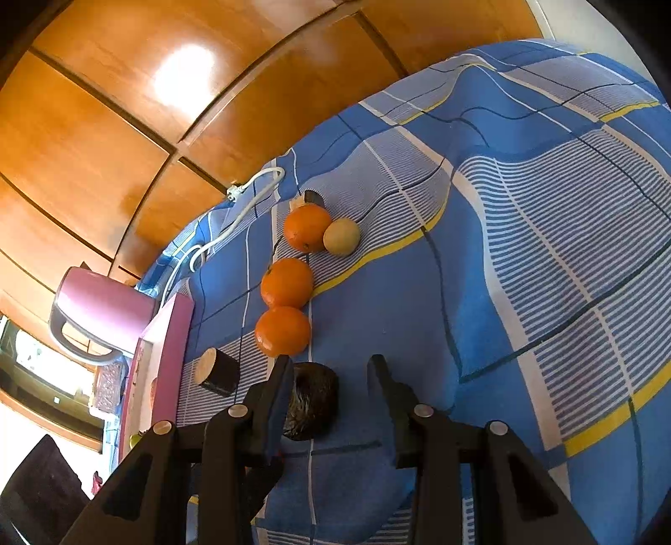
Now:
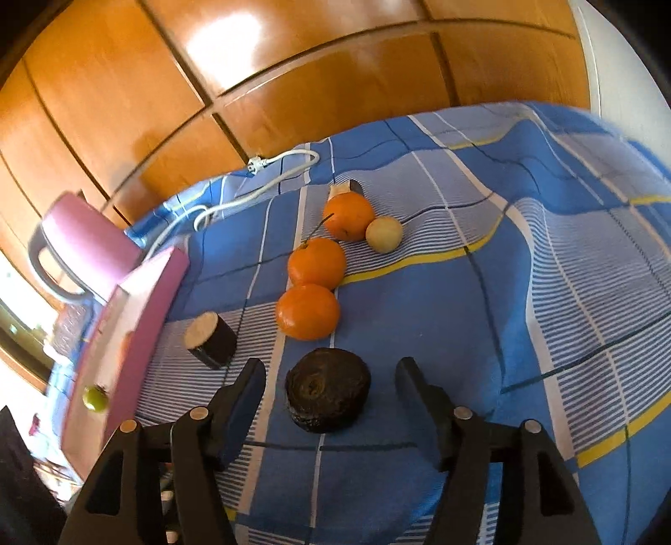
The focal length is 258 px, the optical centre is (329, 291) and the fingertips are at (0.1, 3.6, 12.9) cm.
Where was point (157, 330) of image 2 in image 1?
[179, 371]
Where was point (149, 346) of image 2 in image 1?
[175, 388]
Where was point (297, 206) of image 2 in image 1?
[271, 227]
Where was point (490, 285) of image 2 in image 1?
[443, 264]
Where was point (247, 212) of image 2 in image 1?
[232, 243]
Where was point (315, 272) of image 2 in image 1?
[283, 293]
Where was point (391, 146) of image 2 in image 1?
[346, 140]
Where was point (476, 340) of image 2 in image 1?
[435, 326]
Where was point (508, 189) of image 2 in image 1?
[452, 153]
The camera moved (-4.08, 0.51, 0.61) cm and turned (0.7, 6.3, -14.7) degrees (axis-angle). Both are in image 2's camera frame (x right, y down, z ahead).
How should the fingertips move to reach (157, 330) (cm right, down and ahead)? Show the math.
In image 1: (179, 371)
Lens distortion: too large to triangulate
Depth by eye ≈ 22.7 cm
Right of the camera ≈ -18.1 cm
Down from the camera ≈ 4.1 cm
Offset = (right, down, depth) - fingertips = (-18.1, 4.1, 22.7) - (0.1, 3.6, 12.9) = (-18.2, 0.5, 9.8) cm
Would closing now pinch that exact spot? no
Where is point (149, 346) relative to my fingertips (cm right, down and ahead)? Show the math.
In image 1: (175, 388)
Lens distortion: too large to triangulate
Depth by eye ≈ 21.1 cm
Right of the camera ≈ -18.2 cm
Down from the camera ≈ 5.6 cm
Offset = (right, down, depth) - fingertips = (-18.2, 5.6, 21.1) - (0.1, 3.6, 12.9) = (-18.3, 2.0, 8.2) cm
Would closing now pinch that exact spot? no
